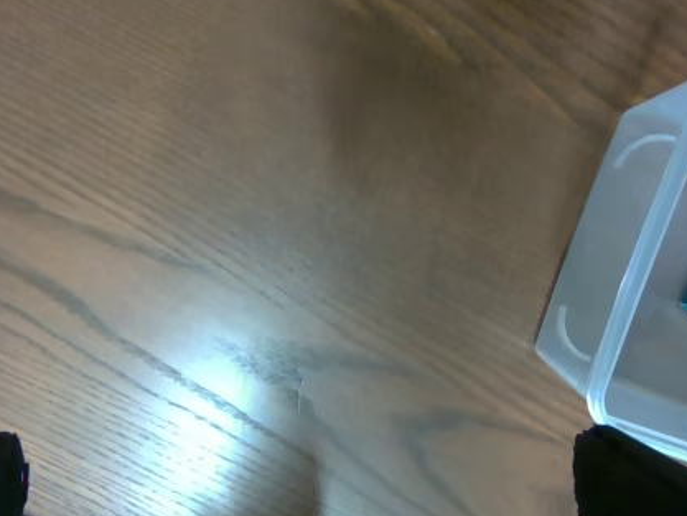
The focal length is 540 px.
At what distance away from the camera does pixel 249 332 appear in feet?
1.09

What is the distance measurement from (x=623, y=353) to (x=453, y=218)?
0.14 meters

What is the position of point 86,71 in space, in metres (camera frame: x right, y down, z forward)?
(-0.155, -0.112, 0.315)

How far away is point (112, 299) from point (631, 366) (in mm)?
330

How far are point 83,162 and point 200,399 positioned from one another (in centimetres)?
16.4

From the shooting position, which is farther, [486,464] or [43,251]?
[486,464]

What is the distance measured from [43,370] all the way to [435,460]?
25.7 centimetres

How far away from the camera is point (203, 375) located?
0.33m

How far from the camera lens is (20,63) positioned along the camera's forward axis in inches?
12.33

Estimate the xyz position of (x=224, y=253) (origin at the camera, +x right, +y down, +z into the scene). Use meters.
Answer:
(-0.074, -0.003, 0.328)

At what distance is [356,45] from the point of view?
0.32m

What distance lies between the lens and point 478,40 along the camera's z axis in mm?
324

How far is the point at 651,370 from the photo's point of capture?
0.34 m

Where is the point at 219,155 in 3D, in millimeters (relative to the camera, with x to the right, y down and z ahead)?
(-76, -62, 323)

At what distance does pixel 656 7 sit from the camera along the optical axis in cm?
32.7

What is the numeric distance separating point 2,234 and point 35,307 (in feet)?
0.16

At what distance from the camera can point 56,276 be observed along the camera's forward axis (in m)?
0.33

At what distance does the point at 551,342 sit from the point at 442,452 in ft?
0.32

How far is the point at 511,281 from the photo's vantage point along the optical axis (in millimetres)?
337

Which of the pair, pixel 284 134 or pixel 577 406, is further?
pixel 577 406

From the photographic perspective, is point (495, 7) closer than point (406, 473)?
Yes
